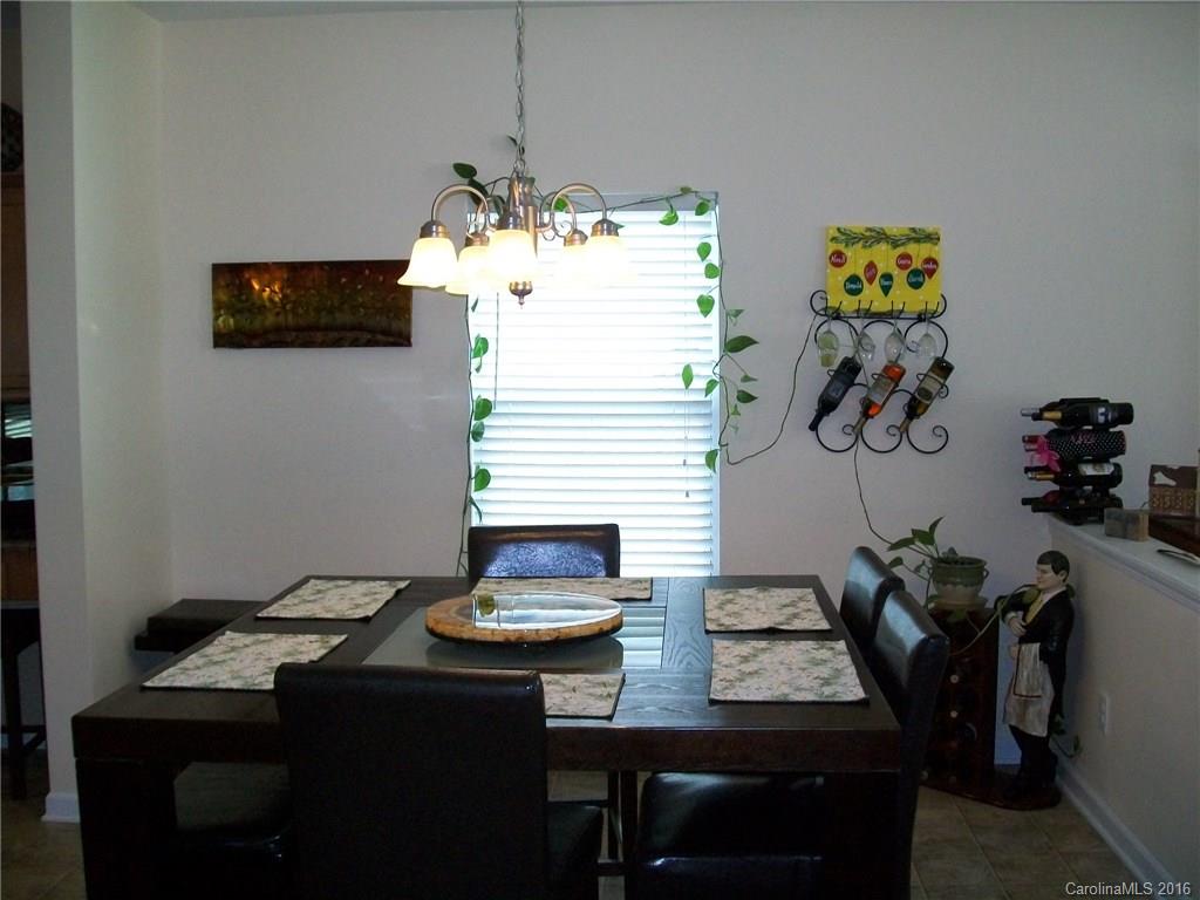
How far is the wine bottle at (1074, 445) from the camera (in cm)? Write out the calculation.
Edges: (1023, 445), (1126, 445)
Physical span ≈ 34.2 cm
Apparent span = 1126 - 1023 = 103 px
Focal length ≈ 1250 px
Distance = focal length * physical span / apparent span = 1250 * 34.2 / 103 = 415.0 cm
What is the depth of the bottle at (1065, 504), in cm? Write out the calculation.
Edges: (1021, 501), (1122, 506)
Physical span ≈ 33.8 cm
Apparent span = sqrt((1122 - 1021)^2 + (506 - 501)^2) = 101 px
Distance = focal length * physical span / apparent span = 1250 * 33.8 / 101 = 418.3 cm
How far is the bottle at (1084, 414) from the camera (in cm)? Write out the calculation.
Edges: (1021, 412), (1134, 412)
Physical span ≈ 37.1 cm
Apparent span = 1134 - 1021 = 113 px
Distance = focal length * physical span / apparent span = 1250 * 37.1 / 113 = 410.4 cm
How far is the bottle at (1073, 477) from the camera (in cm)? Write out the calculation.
Edges: (1025, 475), (1123, 475)
Physical span ≈ 32.5 cm
Apparent span = 1123 - 1025 = 98 px
Distance = focal length * physical span / apparent span = 1250 * 32.5 / 98 = 414.5 cm
